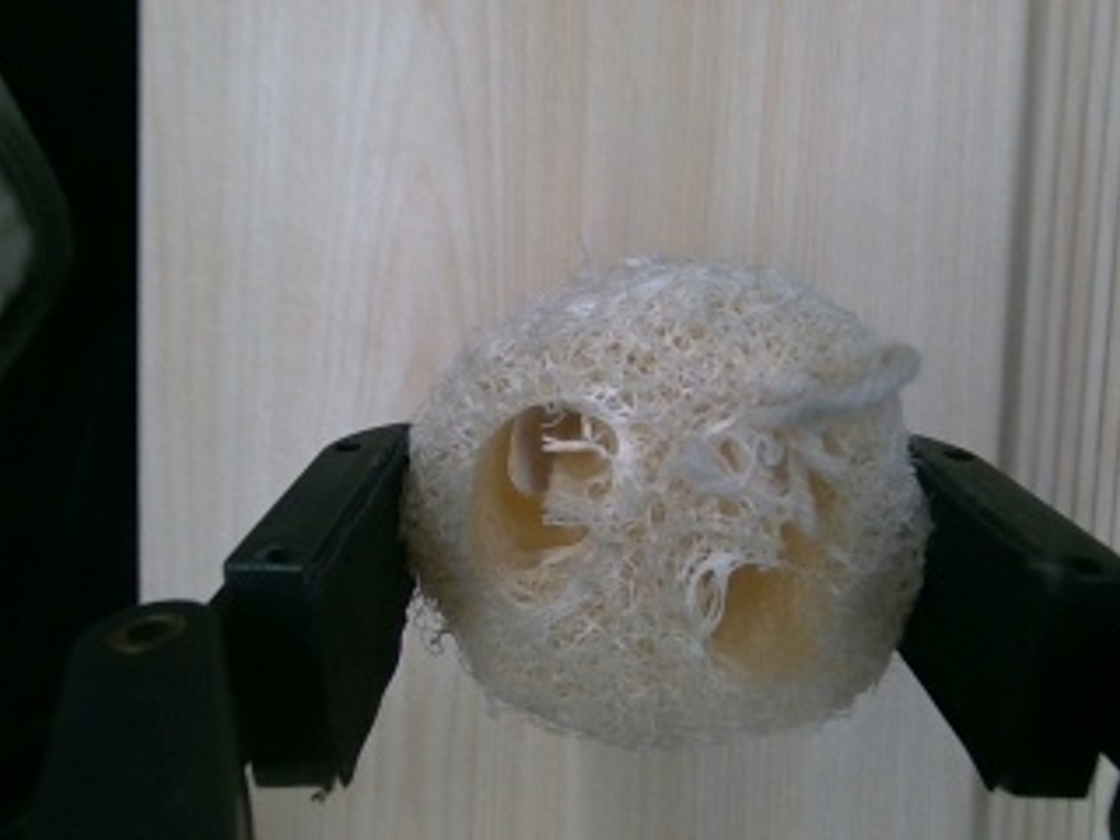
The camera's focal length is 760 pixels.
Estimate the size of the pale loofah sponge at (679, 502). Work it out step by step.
True size ≈ 5.4 cm
Edges: (407, 502), (922, 502)
Size in the image = 922 − 407 = 515 px
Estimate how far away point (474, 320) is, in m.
0.180
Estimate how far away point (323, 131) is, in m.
0.177
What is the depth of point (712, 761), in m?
0.185
